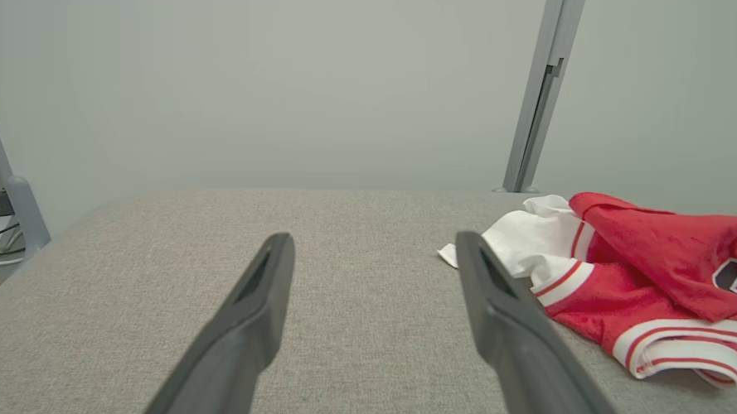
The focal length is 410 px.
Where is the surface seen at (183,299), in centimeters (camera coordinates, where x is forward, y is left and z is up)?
(32.2, 14.6, -7.3)

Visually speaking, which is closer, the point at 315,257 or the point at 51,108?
the point at 315,257

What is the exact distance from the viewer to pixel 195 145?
2.544ft

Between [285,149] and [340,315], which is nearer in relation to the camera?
[340,315]

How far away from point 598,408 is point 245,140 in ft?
2.562

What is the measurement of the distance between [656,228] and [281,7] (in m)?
0.622

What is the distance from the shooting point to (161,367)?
10.43 inches

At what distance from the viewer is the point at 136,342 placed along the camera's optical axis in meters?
0.284

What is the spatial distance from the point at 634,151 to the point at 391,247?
27.83 inches

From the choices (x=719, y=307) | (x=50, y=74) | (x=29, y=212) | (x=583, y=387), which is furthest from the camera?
(x=29, y=212)

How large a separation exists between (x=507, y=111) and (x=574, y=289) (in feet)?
1.803

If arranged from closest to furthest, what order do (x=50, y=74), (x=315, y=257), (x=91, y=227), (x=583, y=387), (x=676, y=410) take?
(x=583, y=387) → (x=676, y=410) → (x=315, y=257) → (x=91, y=227) → (x=50, y=74)

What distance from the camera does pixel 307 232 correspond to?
0.414 metres

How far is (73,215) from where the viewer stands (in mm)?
838

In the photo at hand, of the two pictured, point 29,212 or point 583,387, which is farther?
point 29,212

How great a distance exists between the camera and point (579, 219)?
346 mm

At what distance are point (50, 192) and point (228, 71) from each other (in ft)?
1.477

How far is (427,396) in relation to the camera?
0.249m

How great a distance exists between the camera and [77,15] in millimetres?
658

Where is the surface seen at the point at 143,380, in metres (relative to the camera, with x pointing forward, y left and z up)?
(0.257, 0.143, -0.111)

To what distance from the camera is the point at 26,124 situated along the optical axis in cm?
74.2

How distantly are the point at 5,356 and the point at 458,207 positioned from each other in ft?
1.385

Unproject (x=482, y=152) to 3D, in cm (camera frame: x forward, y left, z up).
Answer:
(80.8, -22.9, 10.8)
